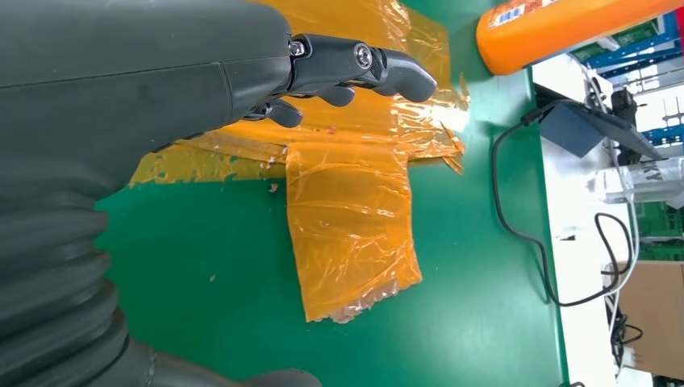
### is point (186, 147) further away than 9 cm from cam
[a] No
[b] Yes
[b]

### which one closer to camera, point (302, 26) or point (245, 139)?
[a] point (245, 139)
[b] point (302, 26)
[a]

